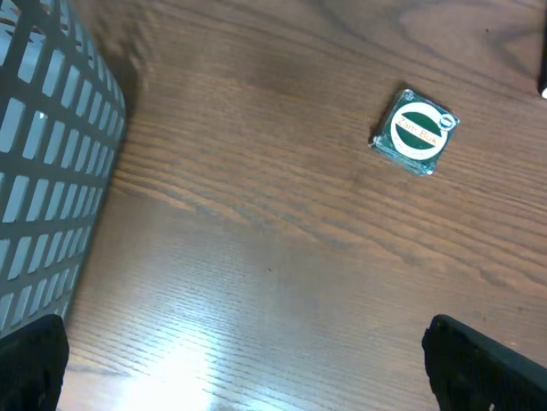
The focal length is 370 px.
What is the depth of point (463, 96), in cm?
38.3
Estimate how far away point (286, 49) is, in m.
0.389
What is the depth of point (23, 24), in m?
0.169
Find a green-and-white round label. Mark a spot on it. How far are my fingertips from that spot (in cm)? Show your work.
Where the fingertips would meet: at (238, 337), depth: about 9.5 cm
Green-and-white round label: at (419, 125), depth: about 35.8 cm
Ahead = object depth - fingertip depth = 35.8 - 9.5 = 26.3 cm
Right of the fingertips: about 17.3 cm
Down from the fingertips: about -11.3 cm
Straight-line distance = sqrt(ahead^2 + right^2 + down^2) = sqrt(26.3^2 + 17.3^2 + (-11.3)^2) = 33.4 cm
